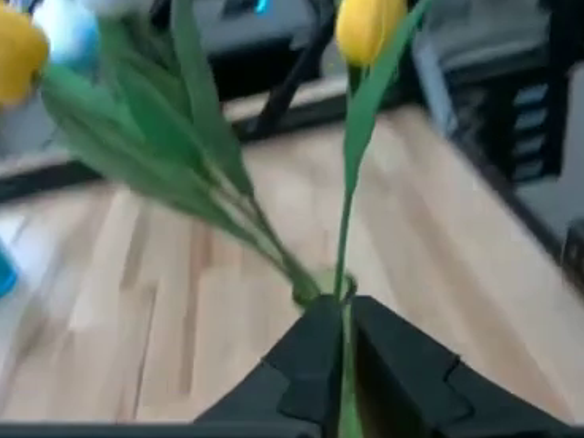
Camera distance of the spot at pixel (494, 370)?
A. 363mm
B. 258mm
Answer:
A
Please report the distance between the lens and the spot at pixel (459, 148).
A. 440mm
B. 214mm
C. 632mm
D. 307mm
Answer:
C
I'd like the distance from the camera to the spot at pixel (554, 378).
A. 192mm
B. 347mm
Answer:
B
